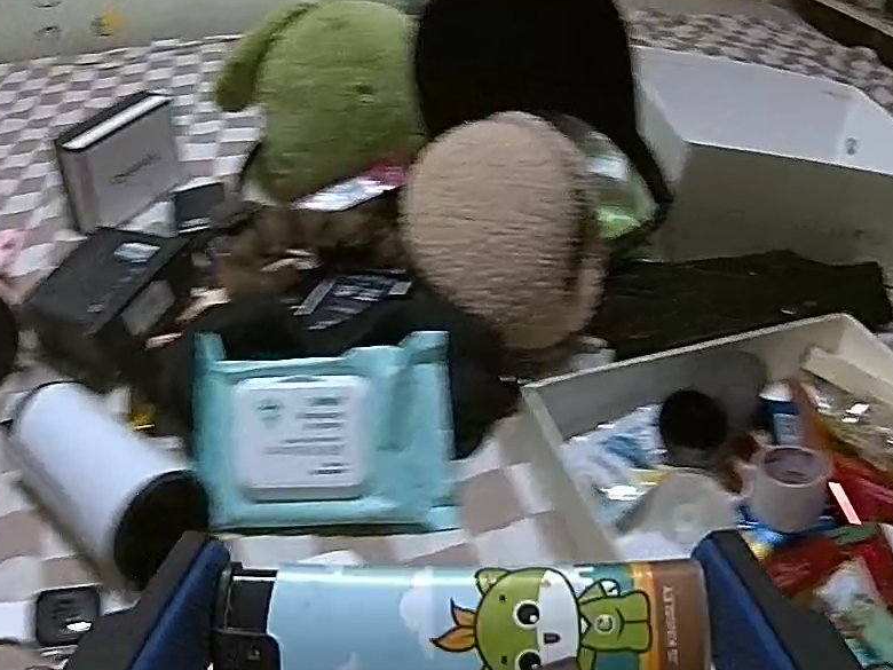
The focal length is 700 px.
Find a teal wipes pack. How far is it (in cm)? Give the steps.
Pixel: (299, 441)
Edges: (194, 435), (449, 430)
Apparent size = √((449 - 194)² + (435 - 430)²) = 255 px
Physical size ≈ 13.8 cm
Distance = focal length · physical size / apparent size = 700 · 13.8 / 255 = 37.9 cm
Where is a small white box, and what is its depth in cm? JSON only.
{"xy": [769, 157], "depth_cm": 50.1}
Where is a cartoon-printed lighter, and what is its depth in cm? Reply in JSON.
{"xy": [331, 632], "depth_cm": 10.1}
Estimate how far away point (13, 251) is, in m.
0.544
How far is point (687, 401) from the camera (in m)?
0.375
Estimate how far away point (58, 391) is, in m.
0.352
